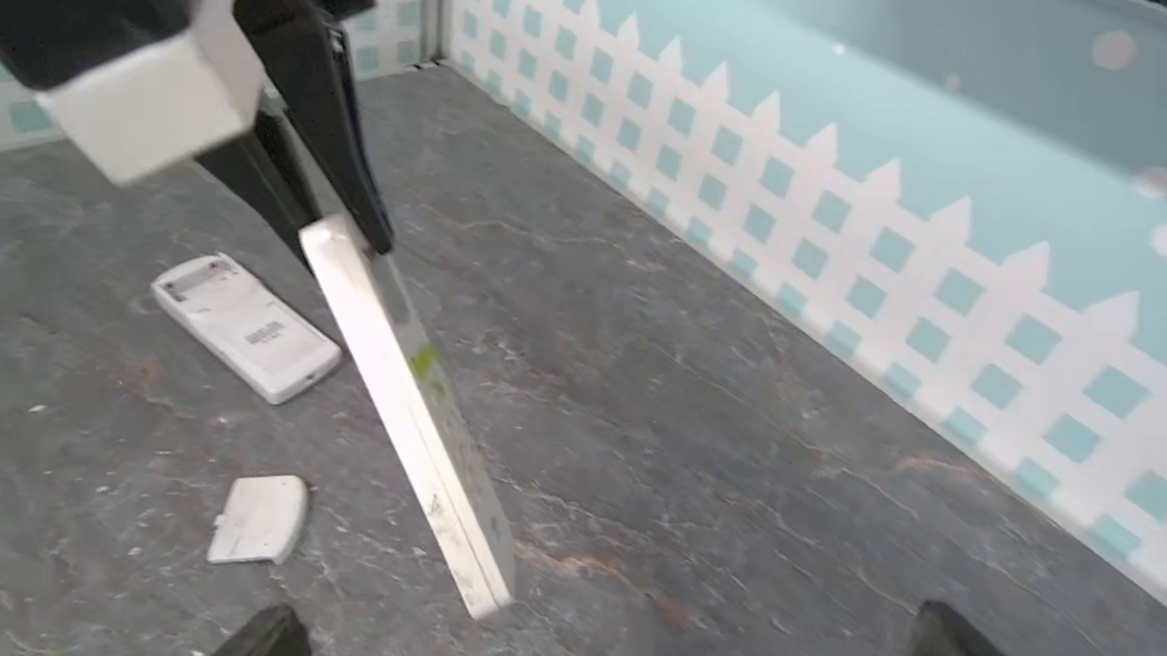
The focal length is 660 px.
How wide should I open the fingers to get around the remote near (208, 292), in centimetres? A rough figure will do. It measures about 6 centimetres.
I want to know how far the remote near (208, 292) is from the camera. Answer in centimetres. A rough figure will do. It's 49 centimetres away.
